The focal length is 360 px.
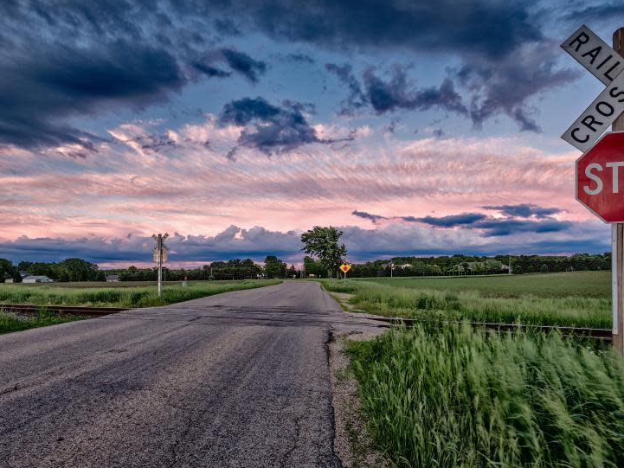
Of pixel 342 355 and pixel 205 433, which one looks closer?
pixel 205 433

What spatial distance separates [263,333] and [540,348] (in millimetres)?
6667

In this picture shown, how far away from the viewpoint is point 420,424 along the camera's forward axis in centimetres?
327

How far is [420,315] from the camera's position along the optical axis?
41.0 feet

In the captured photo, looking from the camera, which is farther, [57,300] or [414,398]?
[57,300]

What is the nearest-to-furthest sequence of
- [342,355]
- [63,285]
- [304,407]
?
[304,407] < [342,355] < [63,285]

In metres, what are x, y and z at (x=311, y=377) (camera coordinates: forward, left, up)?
(5.64, 0.03, -2.21)

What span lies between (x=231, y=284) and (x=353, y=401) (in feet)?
155

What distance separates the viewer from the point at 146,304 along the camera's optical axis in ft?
58.3

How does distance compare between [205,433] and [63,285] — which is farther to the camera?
[63,285]

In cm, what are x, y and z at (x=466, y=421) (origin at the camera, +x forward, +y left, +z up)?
(324, -133, -163)

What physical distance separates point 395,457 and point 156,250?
68.8 ft

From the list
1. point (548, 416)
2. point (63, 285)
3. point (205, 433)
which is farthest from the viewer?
point (63, 285)

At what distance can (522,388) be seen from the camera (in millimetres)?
3252

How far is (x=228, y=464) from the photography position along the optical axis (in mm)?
2988

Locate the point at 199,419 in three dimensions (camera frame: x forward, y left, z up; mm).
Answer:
(3877, 1213, -1983)

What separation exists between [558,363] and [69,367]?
6.60 m

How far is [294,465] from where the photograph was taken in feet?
9.90

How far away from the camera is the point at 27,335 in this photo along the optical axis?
8.74 m

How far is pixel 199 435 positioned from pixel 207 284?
157 ft

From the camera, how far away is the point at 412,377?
4.39 m

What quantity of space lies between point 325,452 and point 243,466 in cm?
74

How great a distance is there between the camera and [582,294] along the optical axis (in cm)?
2967
